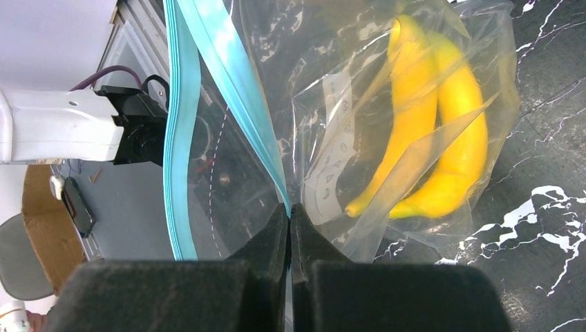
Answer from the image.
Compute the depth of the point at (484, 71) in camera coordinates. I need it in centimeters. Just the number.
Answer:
25.7
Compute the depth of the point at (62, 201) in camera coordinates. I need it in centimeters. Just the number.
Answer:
75.6
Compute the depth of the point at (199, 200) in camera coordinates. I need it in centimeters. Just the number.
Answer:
47.2
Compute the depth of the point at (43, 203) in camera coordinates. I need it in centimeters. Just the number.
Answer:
110.0
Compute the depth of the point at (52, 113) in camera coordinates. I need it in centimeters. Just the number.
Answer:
26.9
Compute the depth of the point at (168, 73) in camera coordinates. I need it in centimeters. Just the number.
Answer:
49.3
